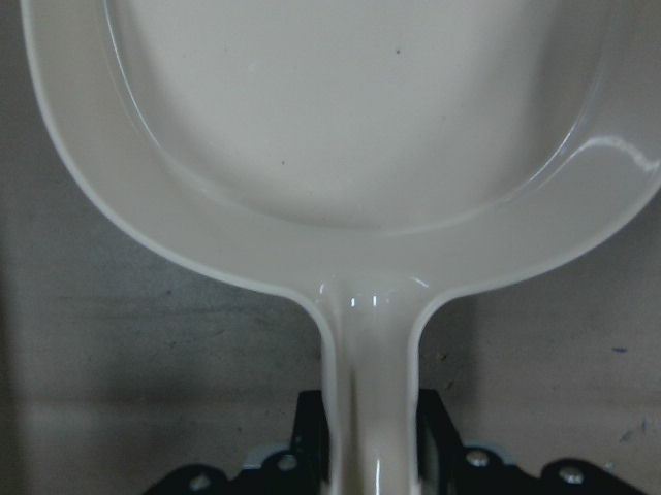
Along the optical axis, the spot at pixel (x=171, y=90) is offset behind the spot at pixel (x=300, y=429) by 70 millimetres.
The range from the camera to the spot at pixel (x=466, y=182) is 208 millimetres.
The spot at pixel (x=371, y=179) is at a depth of 208 millimetres.
In camera coordinates, the spot at pixel (x=179, y=285) has a depth of 221 millimetres.
Checking the spot at pixel (x=39, y=250) against the spot at pixel (x=68, y=111), the one with less depth is the spot at pixel (x=68, y=111).
The straight-line distance between the spot at pixel (x=68, y=111) and the spot at pixel (x=179, y=285) is 87 millimetres.
The spot at pixel (x=39, y=250) and the spot at pixel (x=171, y=90) are 96 millimetres apart.
distance from the spot at pixel (x=300, y=429) to the spot at pixel (x=466, y=182) is roughly 128 millimetres
